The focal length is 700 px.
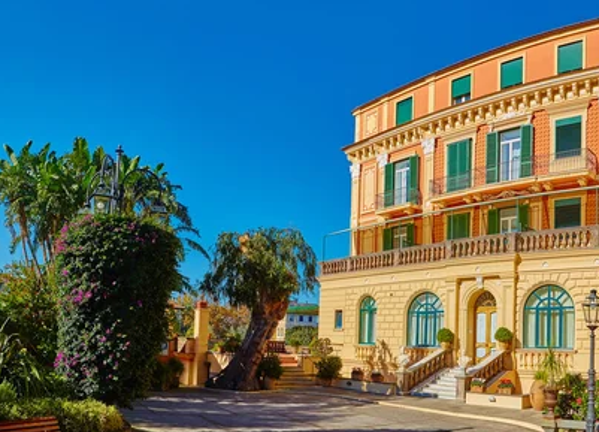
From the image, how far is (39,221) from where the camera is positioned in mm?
28321

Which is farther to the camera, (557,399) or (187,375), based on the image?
(187,375)

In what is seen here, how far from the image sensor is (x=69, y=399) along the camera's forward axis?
1222cm

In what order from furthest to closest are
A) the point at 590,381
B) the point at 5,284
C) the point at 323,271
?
the point at 323,271 → the point at 5,284 → the point at 590,381

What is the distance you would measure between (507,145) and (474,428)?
14.7m

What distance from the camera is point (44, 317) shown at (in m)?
16.7

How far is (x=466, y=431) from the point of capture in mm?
16675

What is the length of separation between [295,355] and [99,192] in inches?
1201

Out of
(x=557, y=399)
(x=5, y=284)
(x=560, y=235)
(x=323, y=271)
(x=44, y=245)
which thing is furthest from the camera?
(x=323, y=271)

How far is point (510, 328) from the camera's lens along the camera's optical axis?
24845mm

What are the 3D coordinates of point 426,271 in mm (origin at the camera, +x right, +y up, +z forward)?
(5198, -2261, 28598)

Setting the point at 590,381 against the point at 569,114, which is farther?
the point at 569,114

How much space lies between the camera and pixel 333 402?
2287cm

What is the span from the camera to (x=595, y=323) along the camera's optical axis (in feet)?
41.2

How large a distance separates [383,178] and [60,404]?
2476cm

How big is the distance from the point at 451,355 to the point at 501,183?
709 centimetres

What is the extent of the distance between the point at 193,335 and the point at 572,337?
1595cm

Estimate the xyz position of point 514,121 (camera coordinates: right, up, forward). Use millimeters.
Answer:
(8761, 3829, 28379)

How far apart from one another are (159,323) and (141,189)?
16849 mm

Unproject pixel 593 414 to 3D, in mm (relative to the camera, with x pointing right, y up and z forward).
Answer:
(4950, -3341, 11703)

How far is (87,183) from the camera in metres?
25.9

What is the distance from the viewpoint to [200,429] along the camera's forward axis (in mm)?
14951

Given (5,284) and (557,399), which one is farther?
(5,284)
